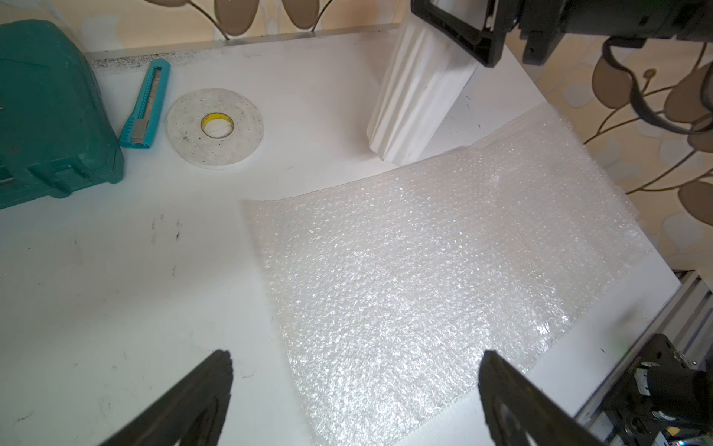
What 3D move, in the hand's own frame, puts the fingertips on the green plastic tool case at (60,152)?

Left by 29.3cm, up by 3.4cm, forward by 18.6cm

To grab the bubble wrap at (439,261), do I steer left or right?

Right

What is the depth gap between the gripper fingertips and the bubble wrap, along the approach direction only?

24.2cm

